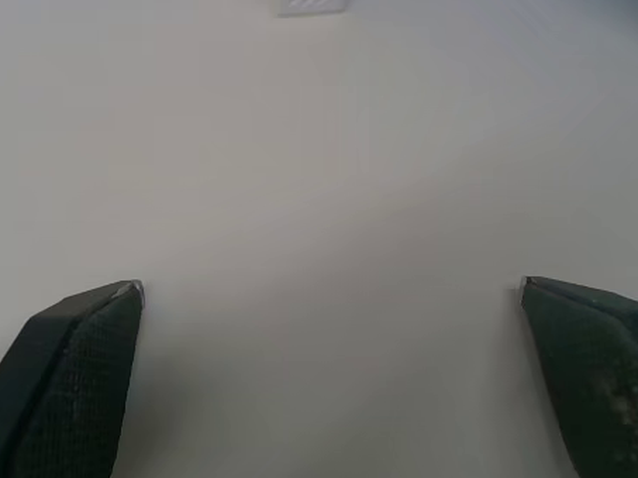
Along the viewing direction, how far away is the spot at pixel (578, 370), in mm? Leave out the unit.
82

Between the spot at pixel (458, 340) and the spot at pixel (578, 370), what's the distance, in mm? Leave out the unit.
28

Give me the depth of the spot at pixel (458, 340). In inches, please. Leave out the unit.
4.2

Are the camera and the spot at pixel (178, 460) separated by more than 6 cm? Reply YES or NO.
YES.

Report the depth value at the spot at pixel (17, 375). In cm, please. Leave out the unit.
6.3

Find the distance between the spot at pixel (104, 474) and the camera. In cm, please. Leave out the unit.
7.6

